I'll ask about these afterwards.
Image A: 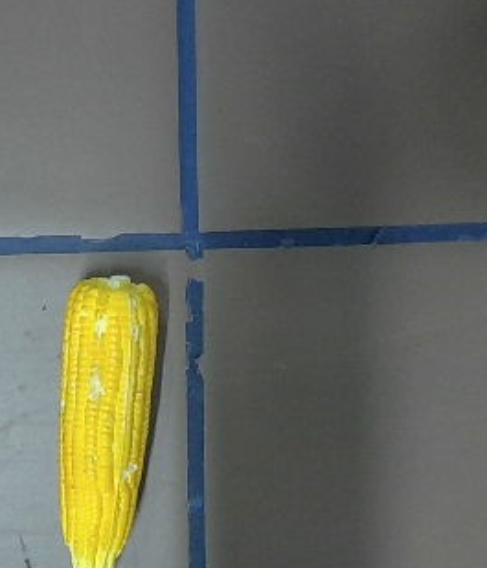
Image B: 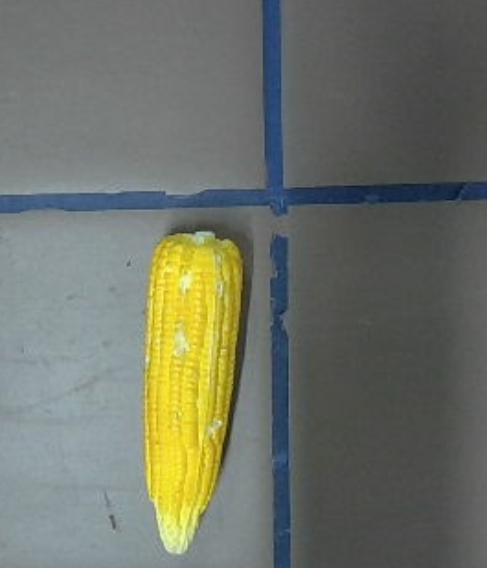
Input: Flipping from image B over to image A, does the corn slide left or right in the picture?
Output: Left.
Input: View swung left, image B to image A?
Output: No.
